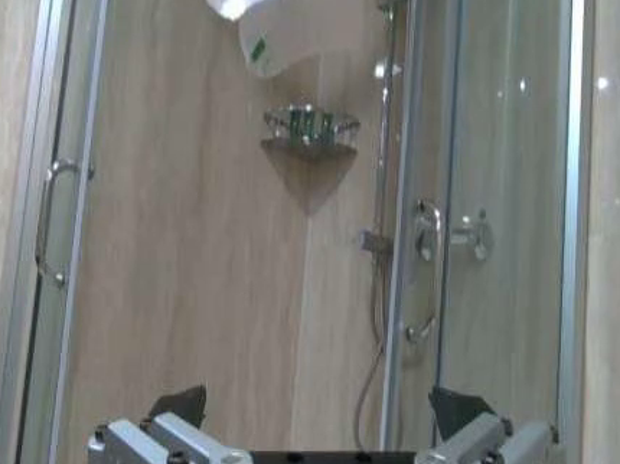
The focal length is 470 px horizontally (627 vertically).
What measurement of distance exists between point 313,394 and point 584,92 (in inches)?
36.61

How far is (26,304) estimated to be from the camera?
1.021 meters

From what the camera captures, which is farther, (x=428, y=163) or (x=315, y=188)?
(x=315, y=188)

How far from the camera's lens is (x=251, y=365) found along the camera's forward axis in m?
1.432

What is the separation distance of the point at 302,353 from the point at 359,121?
0.575 m

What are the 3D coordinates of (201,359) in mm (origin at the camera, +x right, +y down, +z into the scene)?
(-314, 275, 1339)

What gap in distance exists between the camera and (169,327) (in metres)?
1.287

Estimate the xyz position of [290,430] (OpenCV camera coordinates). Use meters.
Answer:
(-0.063, 0.476, 1.497)

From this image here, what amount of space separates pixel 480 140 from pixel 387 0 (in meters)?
0.432

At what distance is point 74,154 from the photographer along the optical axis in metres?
0.764

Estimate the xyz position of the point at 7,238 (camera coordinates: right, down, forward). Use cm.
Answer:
(-69.5, 1.1, 105.4)

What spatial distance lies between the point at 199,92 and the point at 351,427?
83.3 centimetres

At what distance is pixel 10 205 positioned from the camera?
41.86 inches

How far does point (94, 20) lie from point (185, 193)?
1.908ft

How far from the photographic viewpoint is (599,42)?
90.5cm

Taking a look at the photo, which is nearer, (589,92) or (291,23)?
(291,23)

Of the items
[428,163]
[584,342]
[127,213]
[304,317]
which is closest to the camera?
[428,163]

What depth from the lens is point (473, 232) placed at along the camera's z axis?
3.509 ft

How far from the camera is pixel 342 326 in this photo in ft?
4.523

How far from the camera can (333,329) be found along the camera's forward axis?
1.405m

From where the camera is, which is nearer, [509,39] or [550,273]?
[550,273]

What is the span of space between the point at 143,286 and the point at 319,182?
2.015 ft

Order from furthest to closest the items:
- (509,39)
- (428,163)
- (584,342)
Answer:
(509,39)
(584,342)
(428,163)
